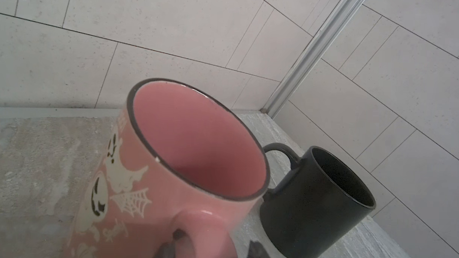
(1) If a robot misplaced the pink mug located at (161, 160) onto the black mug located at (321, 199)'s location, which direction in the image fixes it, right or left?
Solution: Left
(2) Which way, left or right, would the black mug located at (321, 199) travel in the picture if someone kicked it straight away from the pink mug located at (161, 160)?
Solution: Right
